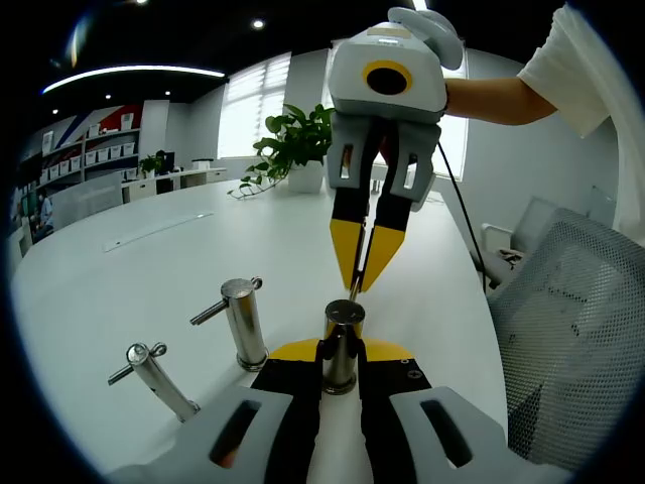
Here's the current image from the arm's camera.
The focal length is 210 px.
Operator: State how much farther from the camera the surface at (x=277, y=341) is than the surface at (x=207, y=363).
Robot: Around 3.5 centimeters.
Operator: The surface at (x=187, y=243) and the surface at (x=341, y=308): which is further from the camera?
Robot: The surface at (x=187, y=243).
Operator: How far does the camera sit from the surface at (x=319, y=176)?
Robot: Around 77.6 centimeters.
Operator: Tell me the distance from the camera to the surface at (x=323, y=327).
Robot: Around 17.2 centimeters.
